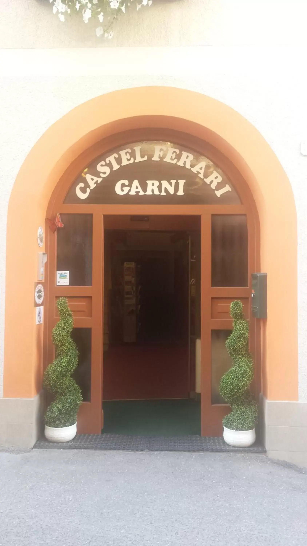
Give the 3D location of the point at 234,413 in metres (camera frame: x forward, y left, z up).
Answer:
(3.90, -0.78, -1.36)

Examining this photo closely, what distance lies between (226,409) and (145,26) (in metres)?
4.01

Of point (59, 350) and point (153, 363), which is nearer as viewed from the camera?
point (59, 350)

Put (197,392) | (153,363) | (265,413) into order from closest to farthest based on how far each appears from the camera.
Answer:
1. (265,413)
2. (197,392)
3. (153,363)

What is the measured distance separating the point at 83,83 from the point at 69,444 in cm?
355

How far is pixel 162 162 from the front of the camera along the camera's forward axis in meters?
4.35

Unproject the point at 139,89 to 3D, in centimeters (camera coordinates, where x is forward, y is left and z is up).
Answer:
(398, 14, 181)

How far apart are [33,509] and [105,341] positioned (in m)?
6.22

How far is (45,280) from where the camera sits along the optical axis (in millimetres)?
4246

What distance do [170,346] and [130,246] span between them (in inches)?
107

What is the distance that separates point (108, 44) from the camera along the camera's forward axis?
4055 millimetres

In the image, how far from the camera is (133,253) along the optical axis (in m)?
10.6

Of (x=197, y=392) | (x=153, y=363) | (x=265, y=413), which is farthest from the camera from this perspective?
(x=153, y=363)

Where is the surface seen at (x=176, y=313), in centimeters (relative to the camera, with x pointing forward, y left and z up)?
(1141, -64, -115)

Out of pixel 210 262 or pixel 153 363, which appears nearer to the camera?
pixel 210 262

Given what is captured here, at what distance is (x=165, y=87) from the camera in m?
3.98

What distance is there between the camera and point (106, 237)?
28.9 feet

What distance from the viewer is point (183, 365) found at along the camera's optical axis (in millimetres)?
7754

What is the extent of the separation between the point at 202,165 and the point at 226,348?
1946 millimetres

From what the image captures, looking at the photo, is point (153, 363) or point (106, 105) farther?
point (153, 363)

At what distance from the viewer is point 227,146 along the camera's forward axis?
13.1 ft

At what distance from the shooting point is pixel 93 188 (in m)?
4.30

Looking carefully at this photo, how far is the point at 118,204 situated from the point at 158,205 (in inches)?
17.0
